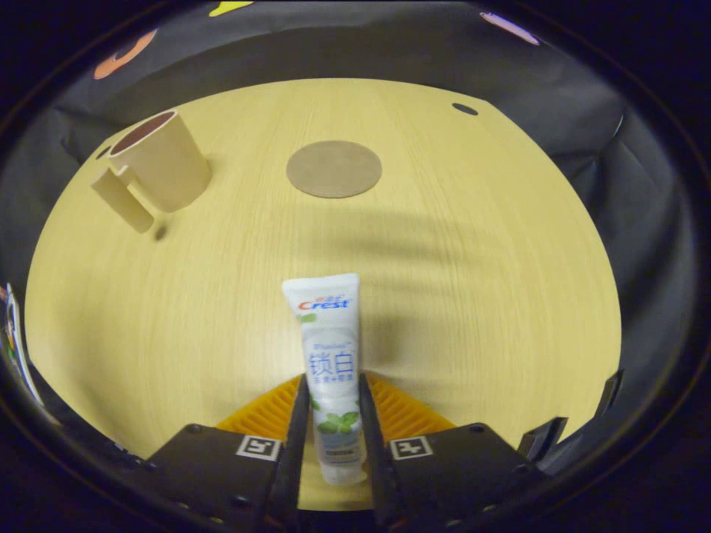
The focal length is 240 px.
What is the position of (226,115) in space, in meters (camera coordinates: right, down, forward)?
(-0.204, -0.288, 0.268)

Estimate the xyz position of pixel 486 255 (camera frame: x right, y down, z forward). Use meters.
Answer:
(0.115, -0.012, 0.186)

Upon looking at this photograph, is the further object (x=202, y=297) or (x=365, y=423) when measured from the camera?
(x=202, y=297)

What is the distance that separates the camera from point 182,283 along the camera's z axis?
155mm

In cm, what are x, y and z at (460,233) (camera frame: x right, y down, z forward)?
(9.2, -3.3, 19.2)

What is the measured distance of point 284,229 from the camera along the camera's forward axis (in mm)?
181

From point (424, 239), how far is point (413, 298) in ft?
0.19

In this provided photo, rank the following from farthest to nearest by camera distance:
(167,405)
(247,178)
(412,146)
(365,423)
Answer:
(412,146)
(247,178)
(167,405)
(365,423)

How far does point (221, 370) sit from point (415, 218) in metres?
0.20

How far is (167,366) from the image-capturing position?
0.13 meters

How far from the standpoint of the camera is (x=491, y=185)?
22.5 centimetres

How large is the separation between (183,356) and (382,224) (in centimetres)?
19.9

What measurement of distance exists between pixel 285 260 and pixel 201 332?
90 millimetres

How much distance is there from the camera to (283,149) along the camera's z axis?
223 mm

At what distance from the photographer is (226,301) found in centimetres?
15.3

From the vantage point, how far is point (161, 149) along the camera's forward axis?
0.391ft

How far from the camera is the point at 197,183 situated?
18.0 centimetres

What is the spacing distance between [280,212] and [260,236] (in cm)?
3.0

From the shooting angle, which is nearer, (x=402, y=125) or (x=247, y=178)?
(x=247, y=178)

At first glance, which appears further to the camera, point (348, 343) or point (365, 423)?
point (348, 343)

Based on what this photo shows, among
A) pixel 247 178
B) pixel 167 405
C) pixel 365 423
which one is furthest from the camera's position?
pixel 247 178

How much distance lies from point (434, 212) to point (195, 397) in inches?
10.37

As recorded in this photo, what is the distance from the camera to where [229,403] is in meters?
0.12
